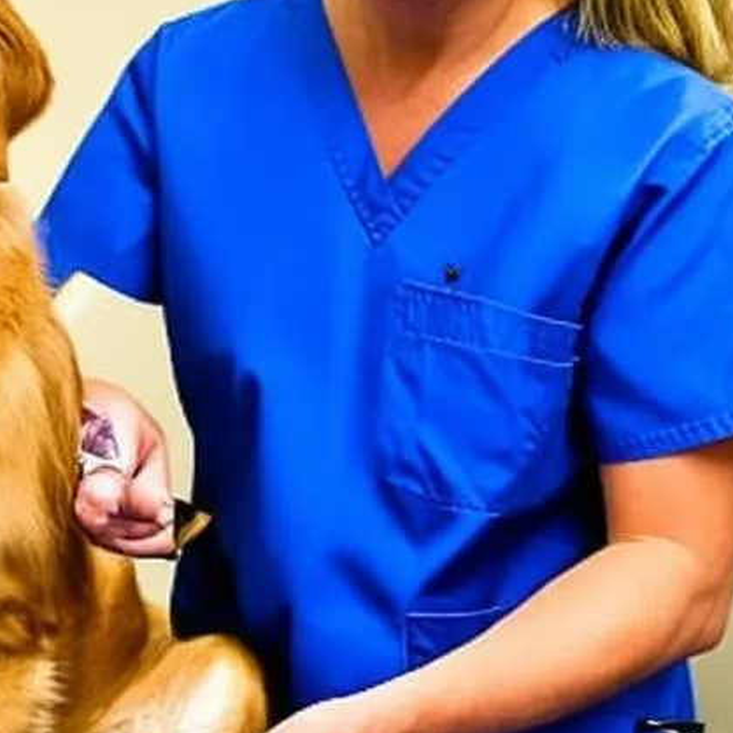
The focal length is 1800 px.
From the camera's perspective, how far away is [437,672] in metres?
1.17

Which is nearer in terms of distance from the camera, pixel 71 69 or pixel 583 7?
pixel 583 7

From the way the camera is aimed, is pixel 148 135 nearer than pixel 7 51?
No

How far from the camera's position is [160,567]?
8.45 feet

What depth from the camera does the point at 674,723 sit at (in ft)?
4.42

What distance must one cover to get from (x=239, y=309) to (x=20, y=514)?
0.30 m

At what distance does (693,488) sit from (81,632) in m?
0.43

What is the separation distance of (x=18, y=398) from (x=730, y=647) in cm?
184

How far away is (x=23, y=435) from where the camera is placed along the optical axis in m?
1.10

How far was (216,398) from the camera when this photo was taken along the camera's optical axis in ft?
4.44

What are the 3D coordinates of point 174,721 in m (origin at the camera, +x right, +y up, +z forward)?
(-0.13, -0.24, 1.23)

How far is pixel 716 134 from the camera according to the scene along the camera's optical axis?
1.27 meters

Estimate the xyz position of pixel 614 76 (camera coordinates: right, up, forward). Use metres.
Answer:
(0.18, 0.21, 1.31)

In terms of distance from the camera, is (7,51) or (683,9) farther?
(683,9)

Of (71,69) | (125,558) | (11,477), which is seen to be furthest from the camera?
(71,69)

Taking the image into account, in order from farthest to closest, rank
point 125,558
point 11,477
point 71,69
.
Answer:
point 71,69 > point 125,558 > point 11,477

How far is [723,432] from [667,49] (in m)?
0.31

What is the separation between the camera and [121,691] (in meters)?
1.26

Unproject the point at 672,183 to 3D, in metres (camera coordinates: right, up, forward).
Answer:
(0.21, 0.13, 1.26)

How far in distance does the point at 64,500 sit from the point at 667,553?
16.2 inches

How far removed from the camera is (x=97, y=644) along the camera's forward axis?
1.23 metres

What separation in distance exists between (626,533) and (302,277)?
0.30m

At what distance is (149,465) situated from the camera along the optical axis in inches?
48.3
